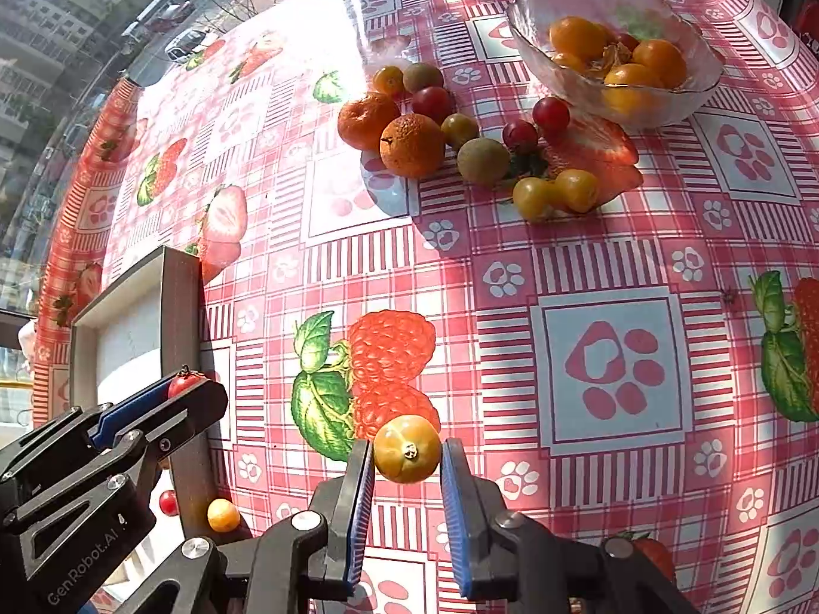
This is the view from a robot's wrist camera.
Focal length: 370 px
Input: To put the yellow-orange cherry tomato at [405, 442] where the yellow tomato at [578, 186] is, should it go right or left in the photo?
A) left B) right
Output: B) right
Input: Consider the yellow tomato at [578, 186]. Is the kiwi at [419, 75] to its right or its left in the image?
A) right B) left
Output: B) left
Input: depth check: moving the yellow-orange cherry tomato at [405, 442] to the kiwi, does it go closer to the camera or farther from it?
A) farther B) closer
Output: A) farther
Input: Which direction on screen, down or up, brings the yellow-orange cherry tomato at [405, 442] to the kiwi?
A) up B) down
Output: A) up
Input: Does the yellow-orange cherry tomato at [405, 442] come in wider than 37 mm?
A) Yes B) No
Output: B) No
Input: With the yellow-orange cherry tomato at [405, 442] as the reference, is the yellow tomato at [578, 186] down or up on screen?
A) down B) up
Output: B) up
